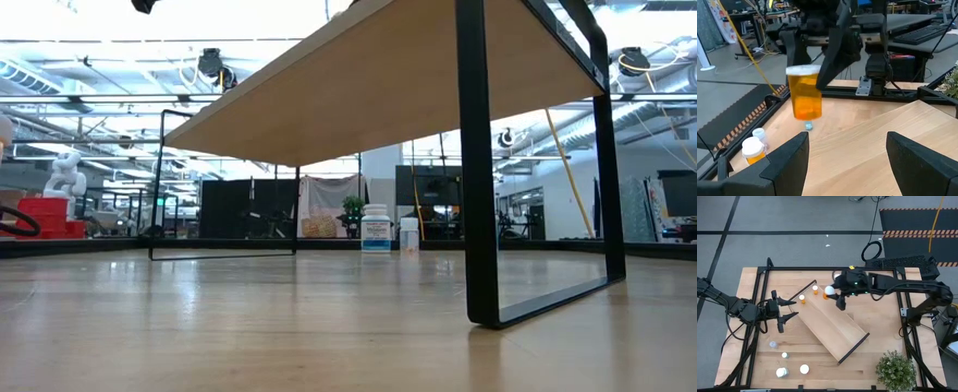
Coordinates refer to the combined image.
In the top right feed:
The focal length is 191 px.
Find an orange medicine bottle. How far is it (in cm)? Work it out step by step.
Location: (805, 96)
Endpoints: (802, 64), (806, 120)
Apparent size = √((806 - 802)² + (120 - 64)²) = 56 px
Physical size ≈ 6.9 cm
Distance = focal length × physical size / apparent size = 191 × 6.9 / 56 = 23.5 cm
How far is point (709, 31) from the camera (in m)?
4.989
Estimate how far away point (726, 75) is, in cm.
378.8
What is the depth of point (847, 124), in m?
0.616
